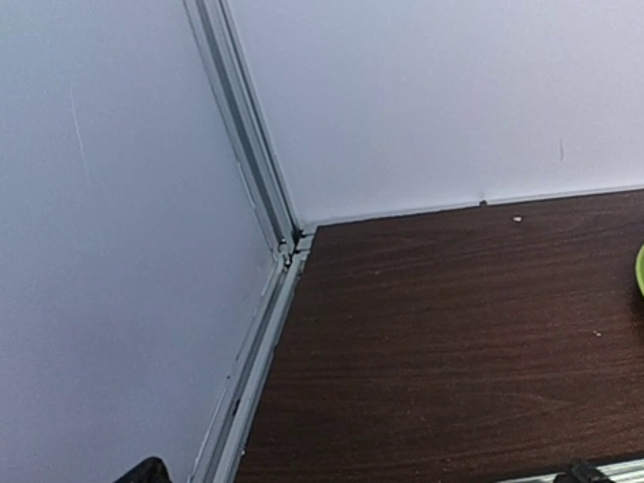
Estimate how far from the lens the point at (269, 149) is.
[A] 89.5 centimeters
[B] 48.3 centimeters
B
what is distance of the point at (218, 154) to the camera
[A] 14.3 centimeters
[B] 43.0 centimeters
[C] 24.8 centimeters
B
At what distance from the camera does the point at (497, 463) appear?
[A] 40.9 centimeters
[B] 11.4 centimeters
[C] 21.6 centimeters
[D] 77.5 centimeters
C
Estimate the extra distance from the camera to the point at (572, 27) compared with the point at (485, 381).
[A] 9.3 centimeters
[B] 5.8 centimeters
A
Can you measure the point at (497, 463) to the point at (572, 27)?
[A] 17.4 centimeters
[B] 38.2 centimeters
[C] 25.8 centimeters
B
